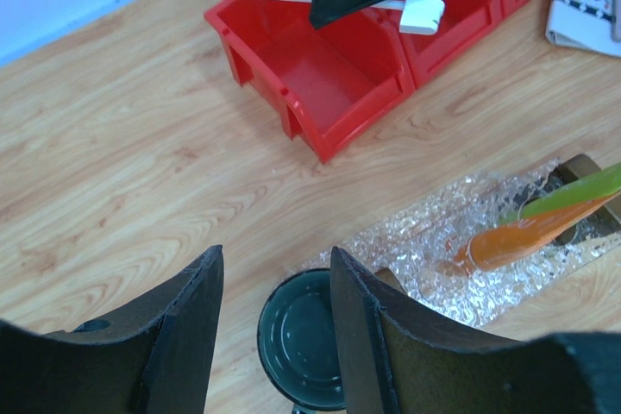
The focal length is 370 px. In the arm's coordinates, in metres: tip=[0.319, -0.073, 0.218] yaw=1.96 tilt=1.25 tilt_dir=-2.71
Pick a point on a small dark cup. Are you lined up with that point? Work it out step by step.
Small dark cup: pixel (296, 338)
Going straight down, the gripper lands at: (308, 305)
Offset right in the picture ≈ -0.010 m
Offset up in the picture ≈ -0.027 m
Picture right, in the arm's axes = (cos(yaw), sin(yaw)) = (cos(1.96), sin(1.96)) = (-0.379, 0.925)
Picture up, in the arm's axes = (-sin(yaw), cos(yaw)) = (-0.925, -0.379)
Move = offset right × picture right + offset up × picture up = -0.010 × (-0.379, 0.925) + (-0.027) × (-0.925, -0.379) = (0.029, 0.001) m
Target = tip + move = (0.319, -0.073) + (0.029, 0.001) = (0.348, -0.072) m
Distance to move = √(0.029² + 0.001²) = 0.029 m
Lined up (within 0.02 m)? 0.029 ≥ 0.02, so no
